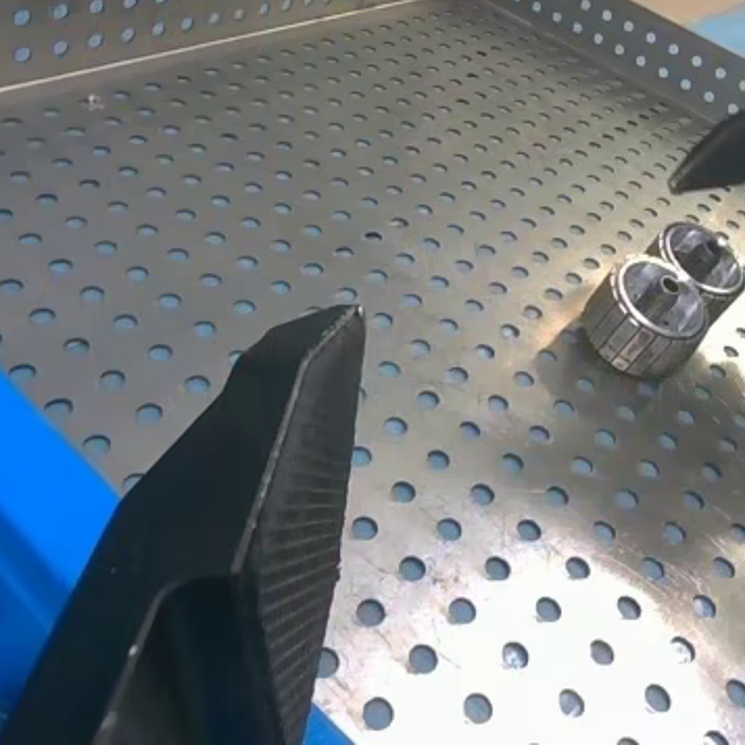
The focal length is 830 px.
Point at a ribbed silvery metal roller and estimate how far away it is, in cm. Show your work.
Location: (643, 318)
Opposite edges: (602, 281), (688, 355)
Apparent size = sqrt((688 - 602)**2 + (355 - 281)**2) = 113 px
Physical size ~ 3.4 cm
Distance = focal length * physical size / apparent size = 830 * 3.4 / 113 = 25.0 cm
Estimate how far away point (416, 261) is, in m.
0.274
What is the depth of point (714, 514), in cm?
22.1
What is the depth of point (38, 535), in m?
0.108
